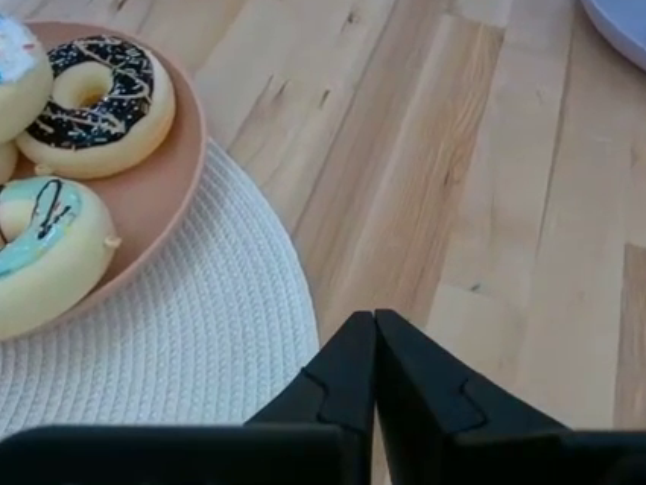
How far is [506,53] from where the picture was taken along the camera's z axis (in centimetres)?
32.2

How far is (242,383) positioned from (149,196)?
107mm

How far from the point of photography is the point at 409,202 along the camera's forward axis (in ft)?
0.858

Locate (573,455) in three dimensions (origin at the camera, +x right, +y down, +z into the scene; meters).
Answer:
(0.018, 0.015, 0.034)

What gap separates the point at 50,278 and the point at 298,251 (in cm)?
10.9

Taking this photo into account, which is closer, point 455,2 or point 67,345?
point 67,345

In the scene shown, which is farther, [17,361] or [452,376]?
[17,361]

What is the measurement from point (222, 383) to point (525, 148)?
8.23 inches

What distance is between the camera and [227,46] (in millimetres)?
320

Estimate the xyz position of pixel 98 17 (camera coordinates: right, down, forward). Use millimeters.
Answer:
(-150, -150, 332)

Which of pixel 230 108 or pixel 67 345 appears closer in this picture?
pixel 67 345

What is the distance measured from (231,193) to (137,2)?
0.180 metres

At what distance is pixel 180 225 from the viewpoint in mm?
250

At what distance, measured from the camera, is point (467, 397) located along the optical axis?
0.066m

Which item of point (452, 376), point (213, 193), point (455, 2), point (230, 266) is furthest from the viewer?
point (455, 2)

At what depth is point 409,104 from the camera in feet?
0.976

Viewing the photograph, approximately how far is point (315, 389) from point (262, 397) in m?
0.149

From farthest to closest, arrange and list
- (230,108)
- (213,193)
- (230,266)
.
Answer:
(230,108), (213,193), (230,266)

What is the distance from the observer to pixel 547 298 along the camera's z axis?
0.770 ft

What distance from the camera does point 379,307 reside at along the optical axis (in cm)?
23.1

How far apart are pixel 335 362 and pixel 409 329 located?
2.2 centimetres

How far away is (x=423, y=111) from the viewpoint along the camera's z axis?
0.294 m

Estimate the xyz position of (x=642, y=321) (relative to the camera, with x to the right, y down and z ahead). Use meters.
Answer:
(0.152, 0.038, 0.229)
